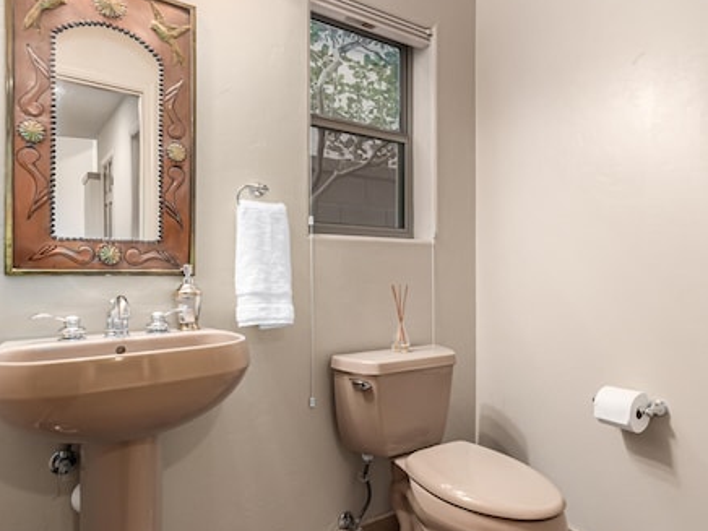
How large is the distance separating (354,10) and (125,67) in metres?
0.88

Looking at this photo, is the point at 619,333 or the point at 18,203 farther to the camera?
the point at 619,333

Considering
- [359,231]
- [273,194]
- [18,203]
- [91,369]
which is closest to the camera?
[91,369]

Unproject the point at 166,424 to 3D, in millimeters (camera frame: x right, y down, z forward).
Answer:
(-406, 346, 1067)

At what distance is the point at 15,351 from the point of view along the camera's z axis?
1.07 m

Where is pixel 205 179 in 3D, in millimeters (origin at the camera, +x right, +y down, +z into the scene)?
(-451, -262, 1506)

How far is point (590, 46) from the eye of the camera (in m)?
1.72

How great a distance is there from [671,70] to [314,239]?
1253mm

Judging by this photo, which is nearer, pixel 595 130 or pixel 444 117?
pixel 595 130

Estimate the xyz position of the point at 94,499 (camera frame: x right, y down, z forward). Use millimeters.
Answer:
(-596, 539, 1132)

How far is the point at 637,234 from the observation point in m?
1.59

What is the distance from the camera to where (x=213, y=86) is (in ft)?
5.02

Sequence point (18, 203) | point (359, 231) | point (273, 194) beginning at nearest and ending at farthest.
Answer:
1. point (18, 203)
2. point (273, 194)
3. point (359, 231)

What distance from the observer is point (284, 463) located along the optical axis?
164 cm

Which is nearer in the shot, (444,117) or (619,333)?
(619,333)

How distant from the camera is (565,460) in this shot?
1.78m

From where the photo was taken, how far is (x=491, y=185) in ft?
6.86

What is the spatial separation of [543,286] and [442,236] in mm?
446

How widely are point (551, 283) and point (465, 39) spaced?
1.12 meters

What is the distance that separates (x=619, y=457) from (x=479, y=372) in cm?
64

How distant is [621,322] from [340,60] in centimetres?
143

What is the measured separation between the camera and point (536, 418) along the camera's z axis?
189 centimetres

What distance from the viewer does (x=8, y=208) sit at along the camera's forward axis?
1.22 m
